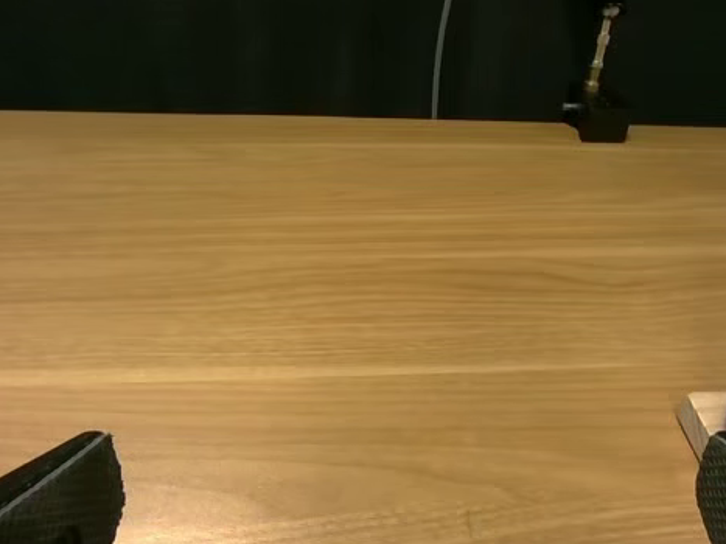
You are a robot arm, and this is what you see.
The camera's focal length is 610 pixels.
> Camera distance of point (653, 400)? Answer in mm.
Approx. 304 millimeters
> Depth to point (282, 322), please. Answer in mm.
Approx. 350 millimeters
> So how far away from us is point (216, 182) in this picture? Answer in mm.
Approx. 483 millimeters
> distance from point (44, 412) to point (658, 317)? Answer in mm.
Approx. 337 millimeters
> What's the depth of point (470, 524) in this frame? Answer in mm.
Approx. 247 millimeters
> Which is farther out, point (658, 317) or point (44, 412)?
Point (658, 317)
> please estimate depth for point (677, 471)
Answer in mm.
Approx. 269 millimeters
